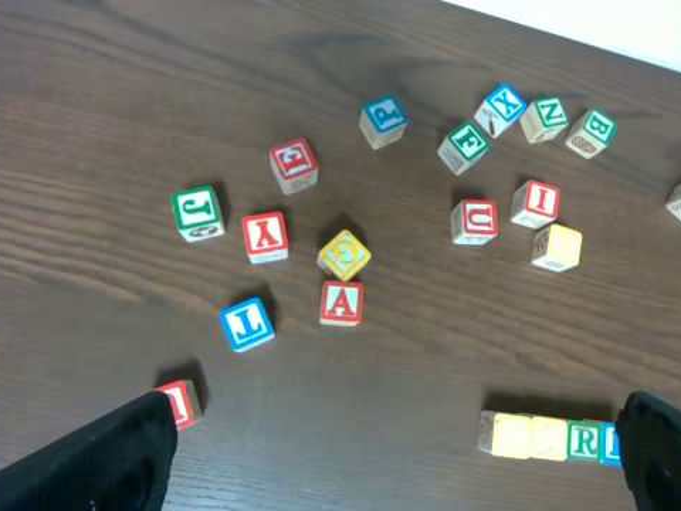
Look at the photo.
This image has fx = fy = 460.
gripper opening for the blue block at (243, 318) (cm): 3.0
